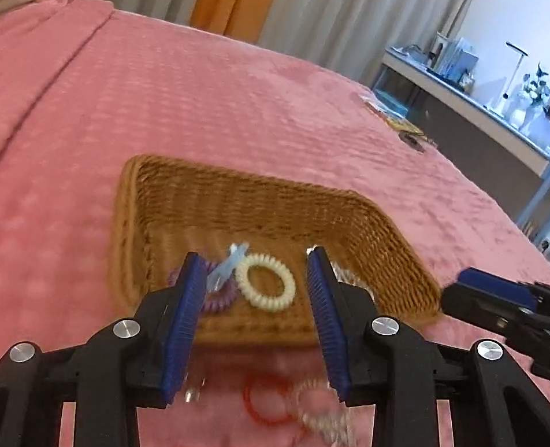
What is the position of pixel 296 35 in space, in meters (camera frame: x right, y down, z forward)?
(0.139, -1.102, 1.895)

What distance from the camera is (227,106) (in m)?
0.642

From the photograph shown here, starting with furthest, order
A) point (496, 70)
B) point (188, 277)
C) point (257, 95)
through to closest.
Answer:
point (496, 70) > point (257, 95) > point (188, 277)

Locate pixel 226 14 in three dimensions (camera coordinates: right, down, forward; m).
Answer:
(-0.258, -1.117, 1.670)

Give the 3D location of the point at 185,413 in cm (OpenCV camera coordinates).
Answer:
(-5.6, 12.7, 20.6)

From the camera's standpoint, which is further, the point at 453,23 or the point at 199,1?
the point at 453,23

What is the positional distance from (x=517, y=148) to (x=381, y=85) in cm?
121.2

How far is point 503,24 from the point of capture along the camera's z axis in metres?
1.705

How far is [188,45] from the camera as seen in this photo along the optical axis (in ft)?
3.045

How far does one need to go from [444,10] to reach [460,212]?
2.090 meters

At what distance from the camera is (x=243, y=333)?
0.207 m

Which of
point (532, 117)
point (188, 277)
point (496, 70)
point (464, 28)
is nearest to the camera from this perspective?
point (188, 277)

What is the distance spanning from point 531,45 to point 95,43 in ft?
7.422

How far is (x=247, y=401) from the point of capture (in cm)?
23.1

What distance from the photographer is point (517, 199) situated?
56.72 inches

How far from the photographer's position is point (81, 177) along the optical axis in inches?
13.07

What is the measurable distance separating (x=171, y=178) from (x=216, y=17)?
1724 millimetres

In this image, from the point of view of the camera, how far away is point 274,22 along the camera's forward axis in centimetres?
182.2

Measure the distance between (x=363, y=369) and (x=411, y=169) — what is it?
0.777 m

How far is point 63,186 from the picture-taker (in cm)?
31.0

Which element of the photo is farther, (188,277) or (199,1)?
(199,1)

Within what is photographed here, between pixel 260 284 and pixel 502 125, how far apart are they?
1.529 meters

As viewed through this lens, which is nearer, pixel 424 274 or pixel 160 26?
pixel 424 274
